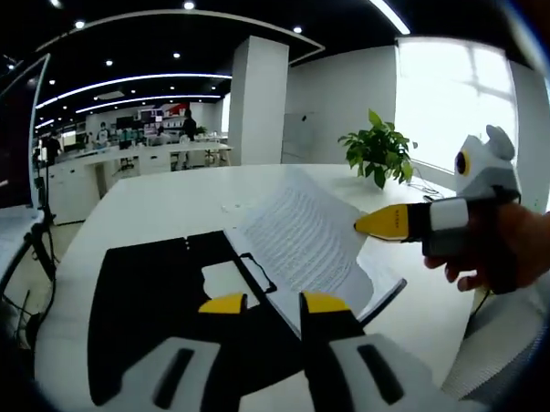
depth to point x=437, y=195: 92.1cm
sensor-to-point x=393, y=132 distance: 75.9cm
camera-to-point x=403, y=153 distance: 75.6cm
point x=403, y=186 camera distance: 100.8cm
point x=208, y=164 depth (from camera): 446.1cm
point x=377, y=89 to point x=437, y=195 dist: 201.2cm
